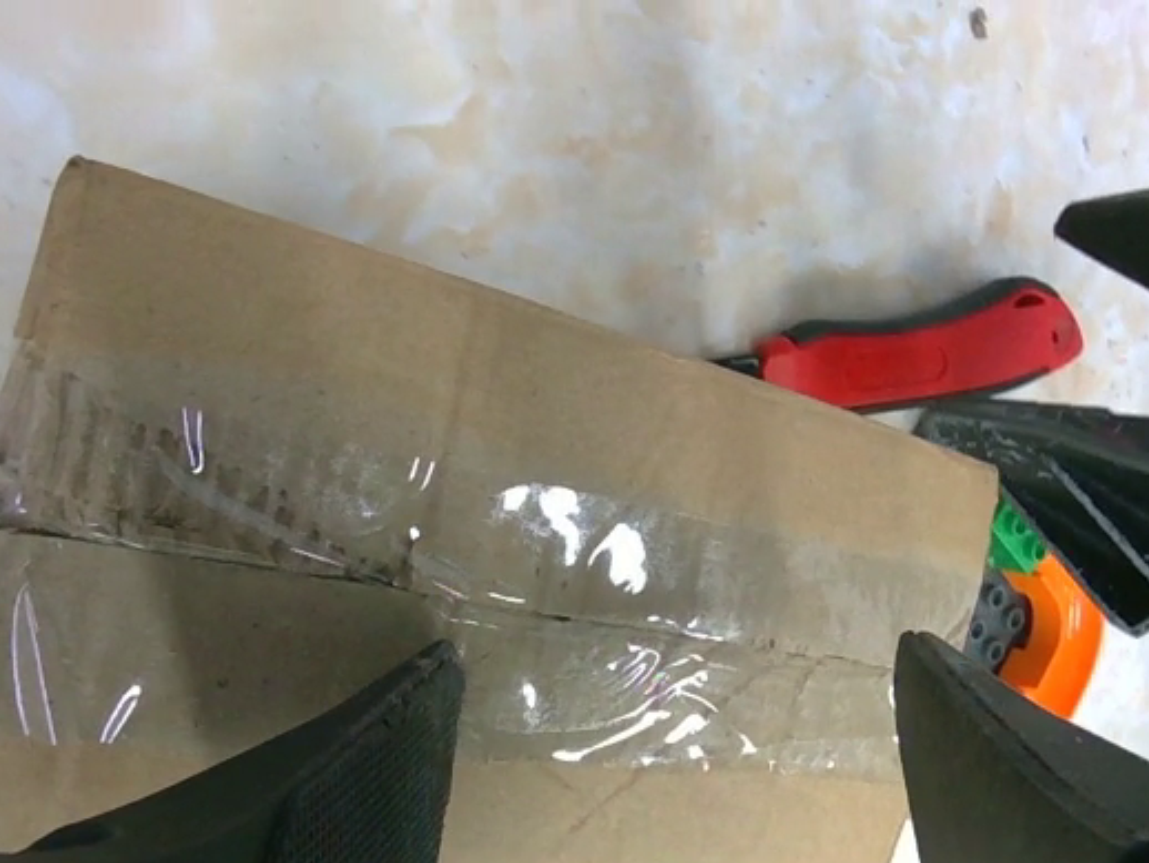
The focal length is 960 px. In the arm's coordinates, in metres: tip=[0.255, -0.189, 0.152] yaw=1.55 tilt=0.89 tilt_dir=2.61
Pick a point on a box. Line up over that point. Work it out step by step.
Box: pixel (322, 464)
Going straight down, the gripper lands at: (644, 641)
Gap right in the image ≈ -0.051 m
Gap up in the image ≈ 0.031 m
Image right, in the arm's axes = (cos(yaw), sin(yaw)) = (cos(1.55), sin(1.55)) = (0.021, 1.000)
Image up, in the arm's axes = (-sin(yaw), cos(yaw)) = (-1.000, 0.021)
Move = gap right · image right + gap up · image up = -0.051 · (0.021, 1.000) + 0.031 · (-1.000, 0.021) = (-0.032, -0.050) m
New position = tip + move = (0.255, -0.189) + (-0.032, -0.050) = (0.223, -0.239) m
Length of the move = √((-0.032)² + (-0.050)²) = 0.059 m
Already lined up (within 0.02 m)? 0.059 ≥ 0.02, so no
